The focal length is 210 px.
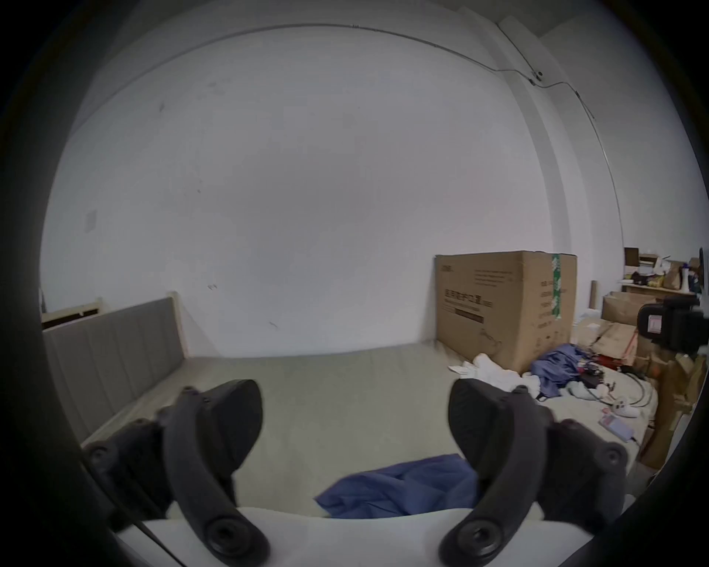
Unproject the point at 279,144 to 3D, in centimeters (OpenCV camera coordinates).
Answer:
(-42.6, -78.9, 96.3)

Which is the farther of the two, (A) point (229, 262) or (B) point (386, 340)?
(B) point (386, 340)

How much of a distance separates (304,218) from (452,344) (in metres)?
1.022

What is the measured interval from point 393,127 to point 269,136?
75.4cm

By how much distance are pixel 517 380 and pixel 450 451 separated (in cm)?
37.7

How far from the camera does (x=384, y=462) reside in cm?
37.3

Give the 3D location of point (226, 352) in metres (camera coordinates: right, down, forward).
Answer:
(-0.726, 0.388, 1.007)

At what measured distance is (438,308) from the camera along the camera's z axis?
115.9cm

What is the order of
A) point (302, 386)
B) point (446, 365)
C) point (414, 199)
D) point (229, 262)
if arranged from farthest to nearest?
point (414, 199) → point (229, 262) → point (446, 365) → point (302, 386)

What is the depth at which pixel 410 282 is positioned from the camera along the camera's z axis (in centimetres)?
115.1

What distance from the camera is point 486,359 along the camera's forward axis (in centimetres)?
70.0

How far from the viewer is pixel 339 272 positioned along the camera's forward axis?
1.081 meters

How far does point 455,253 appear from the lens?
1187 mm

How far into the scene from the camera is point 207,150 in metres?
0.884

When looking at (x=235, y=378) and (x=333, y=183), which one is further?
(x=333, y=183)

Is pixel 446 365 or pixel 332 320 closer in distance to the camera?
pixel 446 365

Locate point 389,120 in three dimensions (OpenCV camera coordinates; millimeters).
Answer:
(217, -1037, 1051)

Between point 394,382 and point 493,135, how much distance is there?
1.942 meters

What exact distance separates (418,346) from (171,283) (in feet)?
4.854

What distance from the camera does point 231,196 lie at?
94.9 cm

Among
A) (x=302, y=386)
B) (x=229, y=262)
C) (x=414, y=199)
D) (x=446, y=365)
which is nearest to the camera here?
(x=302, y=386)

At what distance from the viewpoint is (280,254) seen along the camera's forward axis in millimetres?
1024

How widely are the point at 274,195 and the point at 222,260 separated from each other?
44.4 centimetres
